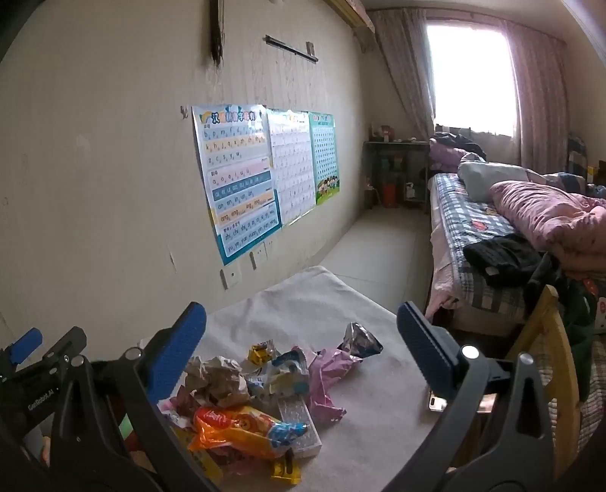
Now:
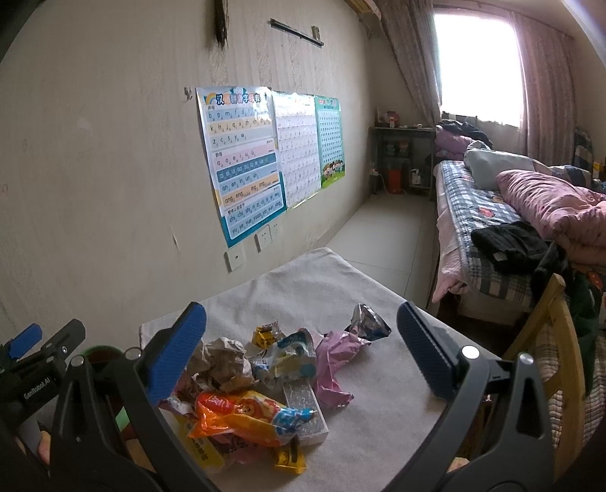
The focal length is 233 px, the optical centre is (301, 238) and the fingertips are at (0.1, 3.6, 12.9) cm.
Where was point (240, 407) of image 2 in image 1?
[236, 421]
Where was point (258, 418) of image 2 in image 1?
[253, 432]
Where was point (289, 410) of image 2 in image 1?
[284, 424]
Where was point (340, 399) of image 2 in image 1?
[333, 413]
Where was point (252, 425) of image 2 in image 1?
[248, 438]
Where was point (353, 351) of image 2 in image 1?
[345, 368]
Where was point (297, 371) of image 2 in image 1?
[291, 388]
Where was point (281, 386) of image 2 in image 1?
[276, 402]
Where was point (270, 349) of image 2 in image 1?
[265, 367]
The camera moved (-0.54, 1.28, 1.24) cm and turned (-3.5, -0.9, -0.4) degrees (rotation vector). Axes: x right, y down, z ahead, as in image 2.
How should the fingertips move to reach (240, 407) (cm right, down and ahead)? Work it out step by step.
Match in image 1: (236, 421)
Lens distortion: too large to triangulate
Depth ≈ 20.8 cm
Right of the camera ≈ -7.0 cm
Down from the camera ≈ 19.3 cm
Offset = (right, down, depth) − fingertips = (-7.0, 19.3, 20.8) − (0.1, 3.6, 12.9) = (-7.1, 15.7, 7.9) cm
Would the fingertips close on that exact spot? no
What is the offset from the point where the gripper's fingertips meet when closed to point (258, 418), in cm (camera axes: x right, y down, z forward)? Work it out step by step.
Match in image 1: (253, 432)
Lens distortion: too large to triangulate
Depth ≈ 19.8 cm
Right of the camera ≈ -4.9 cm
Down from the camera ≈ 20.1 cm
Offset = (right, down, depth) − fingertips = (-4.9, 20.1, 19.8) − (0.1, 3.6, 12.9) = (-5.0, 16.5, 6.9) cm
Would the fingertips close on that exact spot? no
